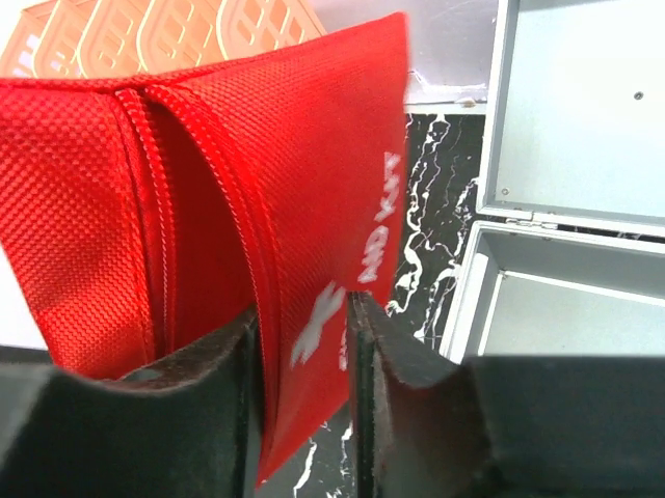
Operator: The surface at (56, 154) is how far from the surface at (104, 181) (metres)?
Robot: 0.009 m
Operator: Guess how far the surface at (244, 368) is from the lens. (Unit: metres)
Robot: 0.077 m
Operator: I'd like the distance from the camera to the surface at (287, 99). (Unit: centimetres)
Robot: 11.2 cm
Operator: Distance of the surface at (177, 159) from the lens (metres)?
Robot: 0.092 m
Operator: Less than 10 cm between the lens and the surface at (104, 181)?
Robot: Yep
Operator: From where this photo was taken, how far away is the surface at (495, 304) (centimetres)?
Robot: 37.5 cm
